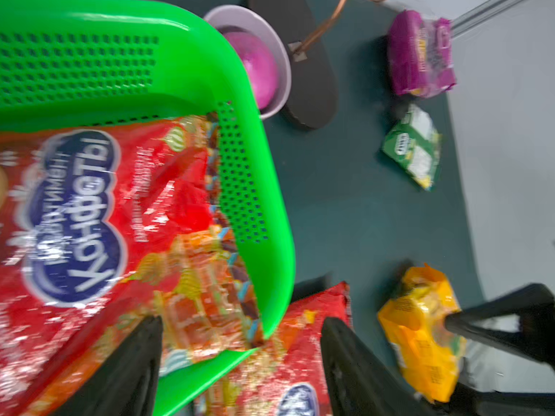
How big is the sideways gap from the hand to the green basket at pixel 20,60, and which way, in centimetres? Probably 15.3 cm left.
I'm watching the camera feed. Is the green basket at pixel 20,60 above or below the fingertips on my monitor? The green basket at pixel 20,60 appears above the fingertips in the image.
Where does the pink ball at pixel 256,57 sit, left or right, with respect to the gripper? right
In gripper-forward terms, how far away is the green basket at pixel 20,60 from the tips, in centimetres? 12.6 cm from the fingertips.
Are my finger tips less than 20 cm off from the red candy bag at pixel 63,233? Yes
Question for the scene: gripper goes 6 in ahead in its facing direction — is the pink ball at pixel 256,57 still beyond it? Yes
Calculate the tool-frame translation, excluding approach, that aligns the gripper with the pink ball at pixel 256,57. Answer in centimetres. Shift 1.5 cm right and 9.3 cm up.
